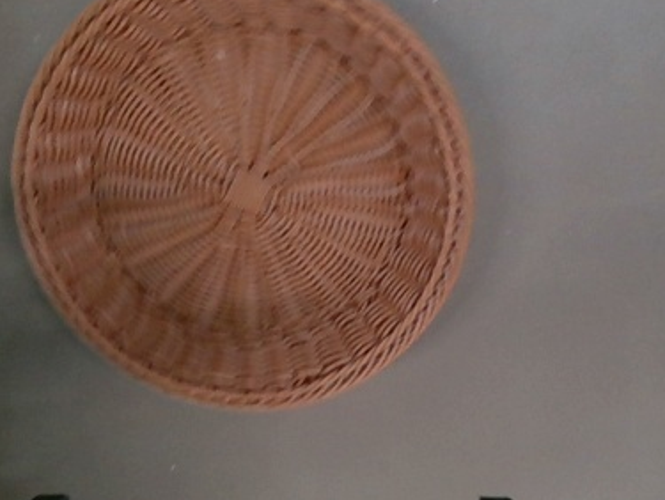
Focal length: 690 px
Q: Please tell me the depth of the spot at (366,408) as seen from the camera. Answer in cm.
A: 54.3 cm.
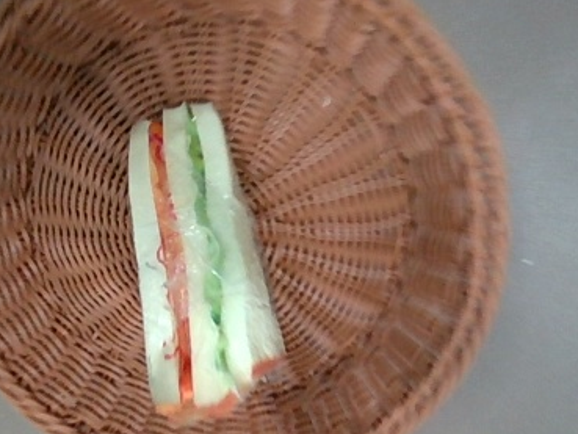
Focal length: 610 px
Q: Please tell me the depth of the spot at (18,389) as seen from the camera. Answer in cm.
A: 32.4 cm.
